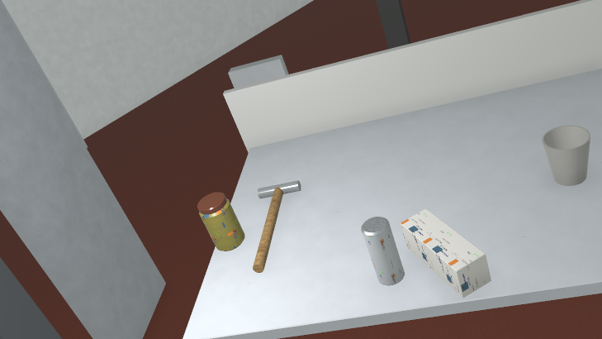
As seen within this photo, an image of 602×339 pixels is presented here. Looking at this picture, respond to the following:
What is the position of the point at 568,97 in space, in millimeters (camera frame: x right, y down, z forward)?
(674, -182, 1489)

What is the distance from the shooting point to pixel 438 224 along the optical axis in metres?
1.144

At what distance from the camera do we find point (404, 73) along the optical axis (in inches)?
63.88

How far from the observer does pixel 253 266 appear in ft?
4.251

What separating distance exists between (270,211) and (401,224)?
0.381 metres

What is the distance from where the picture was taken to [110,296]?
220.6 centimetres

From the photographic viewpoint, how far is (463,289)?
1053 millimetres

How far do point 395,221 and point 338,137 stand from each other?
45.4cm

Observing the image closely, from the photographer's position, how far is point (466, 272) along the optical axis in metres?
1.039

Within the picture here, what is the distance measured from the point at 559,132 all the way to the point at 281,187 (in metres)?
0.668

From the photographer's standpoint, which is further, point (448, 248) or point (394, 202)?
point (394, 202)

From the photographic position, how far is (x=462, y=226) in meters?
1.219

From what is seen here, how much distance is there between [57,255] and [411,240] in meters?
1.332

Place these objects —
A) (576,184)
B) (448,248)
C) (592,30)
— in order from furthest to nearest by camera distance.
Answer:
(592,30) → (576,184) → (448,248)

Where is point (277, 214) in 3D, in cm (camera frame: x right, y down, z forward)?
(-5.6, 10.9, 145.4)

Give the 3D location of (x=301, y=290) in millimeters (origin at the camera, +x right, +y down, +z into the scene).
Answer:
(2, 245, 1215)

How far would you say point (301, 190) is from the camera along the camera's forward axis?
152.7cm

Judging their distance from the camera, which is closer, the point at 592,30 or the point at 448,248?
the point at 448,248

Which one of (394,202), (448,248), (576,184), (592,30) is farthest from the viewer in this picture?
(592,30)

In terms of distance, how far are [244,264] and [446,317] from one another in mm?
900

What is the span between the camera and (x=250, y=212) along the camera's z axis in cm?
151.6

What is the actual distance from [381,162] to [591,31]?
2.063ft
